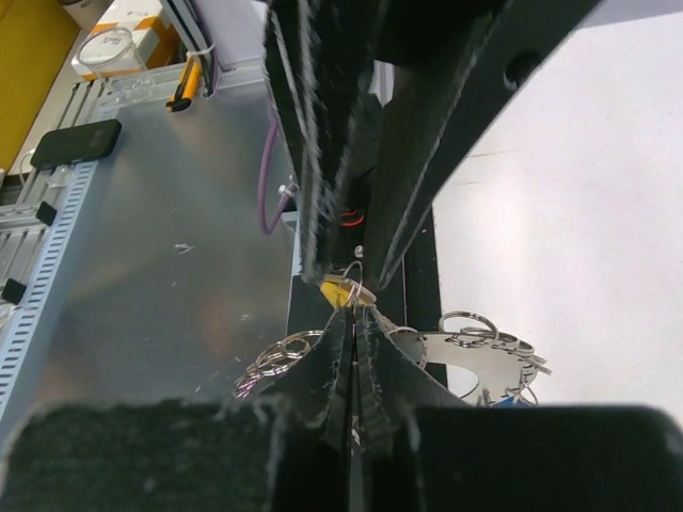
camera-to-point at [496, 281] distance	46.9 centimetres
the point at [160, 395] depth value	49.6 centimetres
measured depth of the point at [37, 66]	222.4 centimetres
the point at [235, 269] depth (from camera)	55.5 centimetres
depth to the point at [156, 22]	116.6 centimetres
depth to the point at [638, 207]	47.2 centimetres
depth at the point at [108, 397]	51.0 centimetres
